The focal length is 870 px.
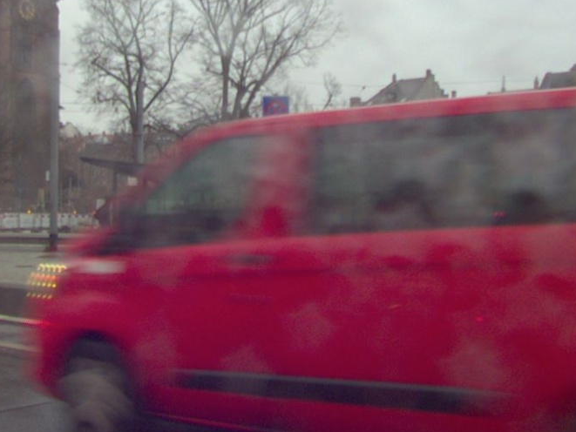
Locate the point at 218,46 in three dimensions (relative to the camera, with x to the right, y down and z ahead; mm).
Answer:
(-5338, -12327, 64459)

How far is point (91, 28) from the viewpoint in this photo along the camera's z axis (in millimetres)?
69362

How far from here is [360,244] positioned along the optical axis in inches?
166

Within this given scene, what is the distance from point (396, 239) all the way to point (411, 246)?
0.10 metres

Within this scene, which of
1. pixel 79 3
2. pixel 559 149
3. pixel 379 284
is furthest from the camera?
pixel 79 3

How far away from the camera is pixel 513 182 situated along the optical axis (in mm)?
3861

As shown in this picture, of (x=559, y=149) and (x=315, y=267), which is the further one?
(x=315, y=267)

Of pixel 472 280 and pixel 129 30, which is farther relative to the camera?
pixel 129 30

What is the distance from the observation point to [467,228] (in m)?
3.99

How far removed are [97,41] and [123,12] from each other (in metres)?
3.35

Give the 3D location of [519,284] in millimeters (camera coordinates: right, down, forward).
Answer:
(945, 274, 3825)

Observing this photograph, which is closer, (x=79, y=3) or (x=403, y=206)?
(x=403, y=206)

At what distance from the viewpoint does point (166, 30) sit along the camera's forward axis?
66.9 m

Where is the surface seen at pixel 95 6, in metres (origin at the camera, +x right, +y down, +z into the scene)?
(-13.88, -14.68, 60.79)

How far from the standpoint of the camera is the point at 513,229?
387 cm

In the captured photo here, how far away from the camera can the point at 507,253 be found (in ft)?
12.7

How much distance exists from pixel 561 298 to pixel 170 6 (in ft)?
213

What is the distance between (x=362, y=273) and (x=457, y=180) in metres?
0.60

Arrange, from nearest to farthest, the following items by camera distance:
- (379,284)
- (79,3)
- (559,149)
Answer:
1. (559,149)
2. (379,284)
3. (79,3)

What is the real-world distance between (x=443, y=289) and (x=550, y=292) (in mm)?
437

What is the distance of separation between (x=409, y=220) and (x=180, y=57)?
211ft

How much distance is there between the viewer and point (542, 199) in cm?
389

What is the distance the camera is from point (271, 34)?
216 ft
